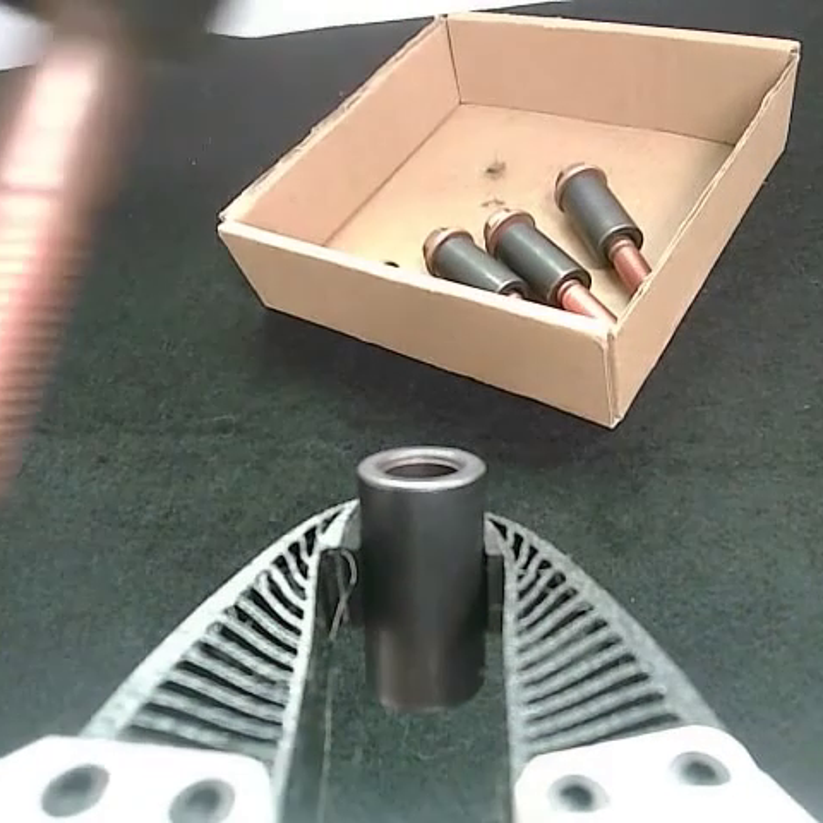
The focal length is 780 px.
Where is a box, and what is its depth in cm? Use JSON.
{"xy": [412, 309], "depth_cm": 24.2}
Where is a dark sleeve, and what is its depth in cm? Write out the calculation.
Location: (424, 575)
Edge pixels: (421, 446), (421, 710)
Apparent size = 710 - 446 = 264 px
Real size ~ 3.9 cm
Depth = focal length * real size / apparent size = 780 * 3.9 / 264 = 11.5 cm
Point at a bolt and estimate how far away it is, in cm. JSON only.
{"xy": [2, 290], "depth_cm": 36.4}
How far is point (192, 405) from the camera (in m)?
0.288
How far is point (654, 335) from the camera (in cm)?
23.3
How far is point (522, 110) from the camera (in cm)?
34.5
